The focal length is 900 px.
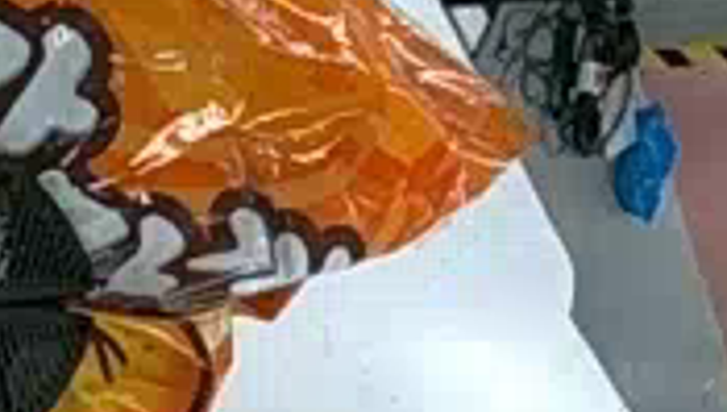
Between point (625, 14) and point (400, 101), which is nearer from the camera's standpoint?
point (400, 101)

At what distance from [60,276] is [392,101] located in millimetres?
89

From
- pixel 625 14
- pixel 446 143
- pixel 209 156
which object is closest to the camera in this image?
pixel 209 156

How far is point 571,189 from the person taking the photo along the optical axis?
8.746 feet

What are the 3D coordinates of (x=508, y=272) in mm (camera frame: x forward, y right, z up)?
(666, 108, -50)

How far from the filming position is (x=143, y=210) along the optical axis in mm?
209

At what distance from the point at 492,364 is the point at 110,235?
48.0cm

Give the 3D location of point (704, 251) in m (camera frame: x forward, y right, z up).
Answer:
(3.783, 1.439, -0.197)

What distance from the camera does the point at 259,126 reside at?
0.210 m

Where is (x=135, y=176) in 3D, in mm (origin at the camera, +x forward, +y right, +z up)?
(206, -51, 6)

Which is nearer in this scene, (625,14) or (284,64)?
(284,64)

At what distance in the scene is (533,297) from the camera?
27.65 inches

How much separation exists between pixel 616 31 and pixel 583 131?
0.295 meters

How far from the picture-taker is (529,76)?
2.383 meters

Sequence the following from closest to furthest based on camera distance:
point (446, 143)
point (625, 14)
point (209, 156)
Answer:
point (209, 156)
point (446, 143)
point (625, 14)

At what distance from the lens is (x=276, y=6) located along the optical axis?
213 millimetres

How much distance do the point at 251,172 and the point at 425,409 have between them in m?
0.401

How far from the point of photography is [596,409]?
828 millimetres

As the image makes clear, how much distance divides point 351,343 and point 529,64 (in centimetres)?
195.9

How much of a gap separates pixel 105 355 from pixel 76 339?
0.015 m

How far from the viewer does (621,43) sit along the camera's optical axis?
2.634 metres

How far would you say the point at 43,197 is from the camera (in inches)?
8.04
